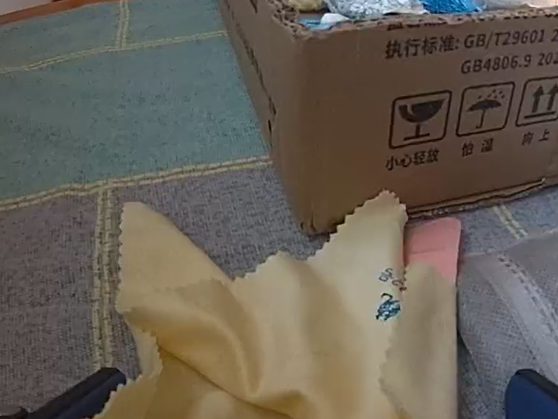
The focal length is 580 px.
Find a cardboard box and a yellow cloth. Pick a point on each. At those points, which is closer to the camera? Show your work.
Cardboard box: at (434, 109), depth ≈ 17.3 cm
Yellow cloth: at (287, 379), depth ≈ 13.9 cm
Compare the depths: 13.9 < 17.3
Answer: yellow cloth
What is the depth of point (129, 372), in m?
0.160
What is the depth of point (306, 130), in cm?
16.5
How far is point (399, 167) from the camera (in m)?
0.186
